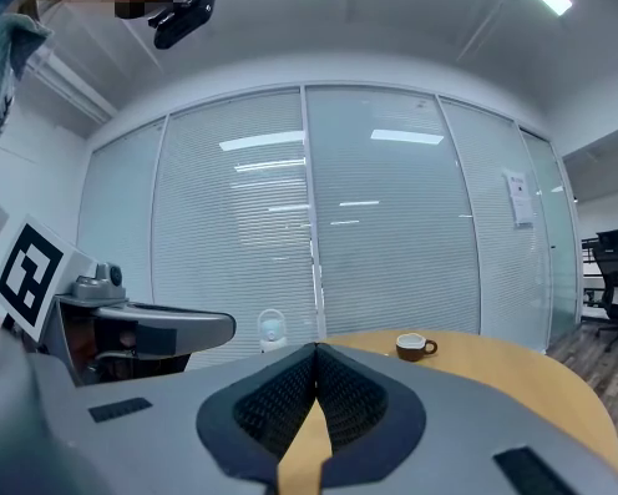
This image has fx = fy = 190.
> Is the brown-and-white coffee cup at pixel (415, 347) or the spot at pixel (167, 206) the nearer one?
the brown-and-white coffee cup at pixel (415, 347)
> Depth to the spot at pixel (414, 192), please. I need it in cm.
103.5cm
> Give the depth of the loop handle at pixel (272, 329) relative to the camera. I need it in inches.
20.6in
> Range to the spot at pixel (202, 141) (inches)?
43.8in
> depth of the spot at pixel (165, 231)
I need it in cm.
105.2cm
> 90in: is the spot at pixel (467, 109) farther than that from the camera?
no
